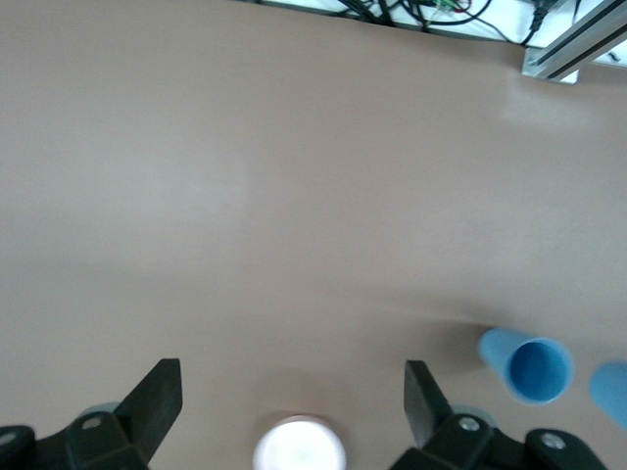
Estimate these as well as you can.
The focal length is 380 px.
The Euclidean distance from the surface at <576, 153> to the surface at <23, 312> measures 874 mm.
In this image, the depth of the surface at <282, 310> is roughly 574 mm.
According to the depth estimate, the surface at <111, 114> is 571 mm from the camera.
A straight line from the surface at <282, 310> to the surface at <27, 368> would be 407 mm long.
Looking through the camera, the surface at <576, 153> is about 559 mm away.
